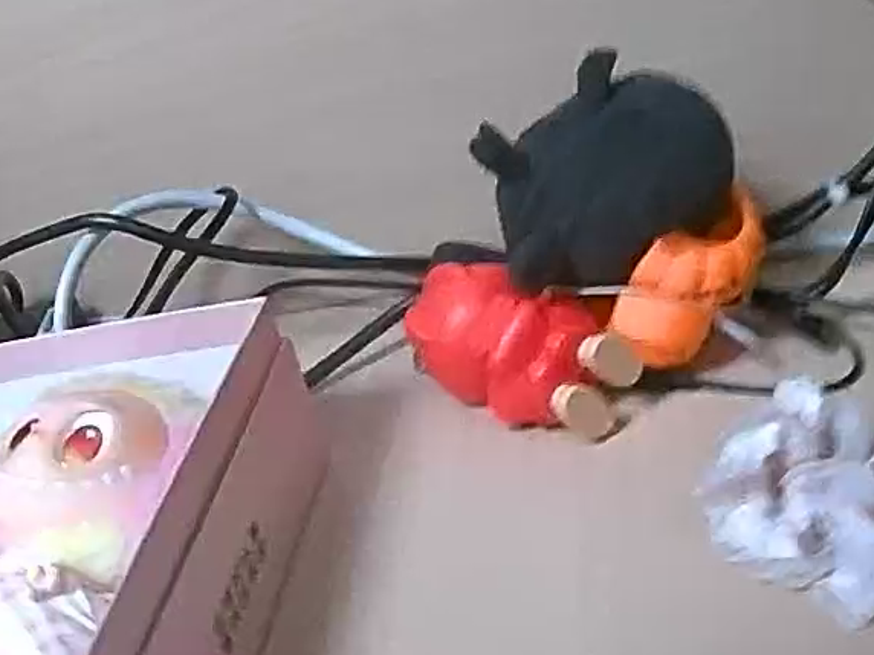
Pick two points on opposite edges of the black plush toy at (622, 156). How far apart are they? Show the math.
True size ≈ 8.6 cm
Endpoints: (504, 233), (709, 101)
Size in pixels = √((709 - 504)² + (233 - 101)²) = 244 px
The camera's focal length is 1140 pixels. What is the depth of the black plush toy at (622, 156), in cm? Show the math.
Distance from the camera = focal length · true size / size in pixels = 1140 · 8.6 / 244 = 40.2 cm
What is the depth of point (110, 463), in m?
0.314
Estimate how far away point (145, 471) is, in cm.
31.9
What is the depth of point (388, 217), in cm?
48.3
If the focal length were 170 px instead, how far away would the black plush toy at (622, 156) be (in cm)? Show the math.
Distance from the camera = focal length · true size / size in pixels = 170 · 8.6 / 244 = 6.0 cm
